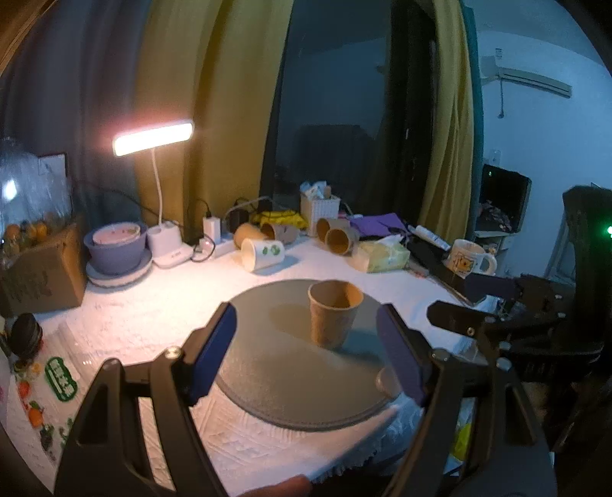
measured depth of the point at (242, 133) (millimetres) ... 537
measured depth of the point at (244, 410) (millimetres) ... 215
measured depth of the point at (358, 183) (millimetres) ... 1162
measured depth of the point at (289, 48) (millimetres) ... 577
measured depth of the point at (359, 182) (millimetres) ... 1169
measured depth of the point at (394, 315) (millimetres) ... 103
